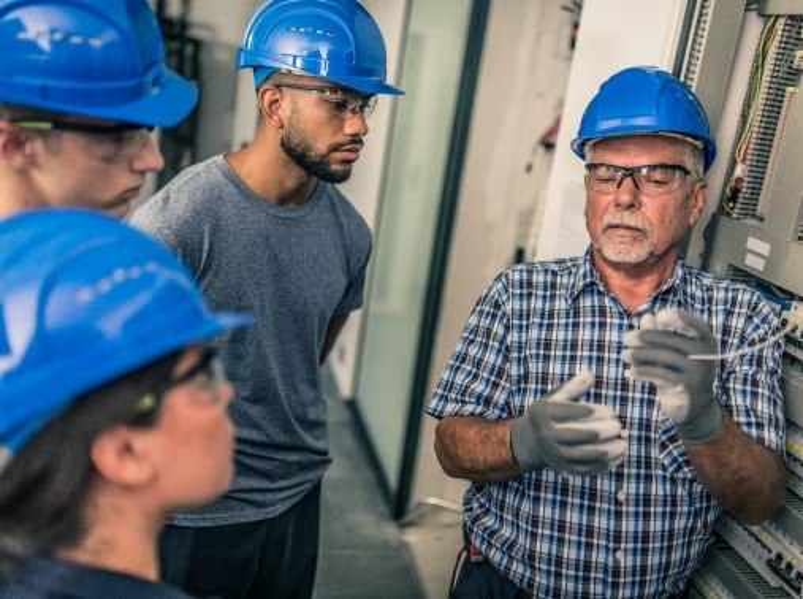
Operator: Guess how far the white wire @ [745, 349] is from the lens. I need it in centimeters. No need to be exact.
Robot: 187 cm
Operator: The blue hard hat @ [645, 110] is how far from the camera (centimeters)? No need to be exact.
Robot: 195 cm
Operator: From where the camera is, is the surface at [91, 499] the more distant one compared to the shirt sleeve @ [754, 374]?
Robot: no
Operator: Depth to the white work glove @ [678, 370], please. I need it in centimeters. No need to be exact.
Robot: 171 cm
Operator: At what distance from the camera does the surface at [64, 51] appear (centimeters)? No need to be exact.
Robot: 159 cm
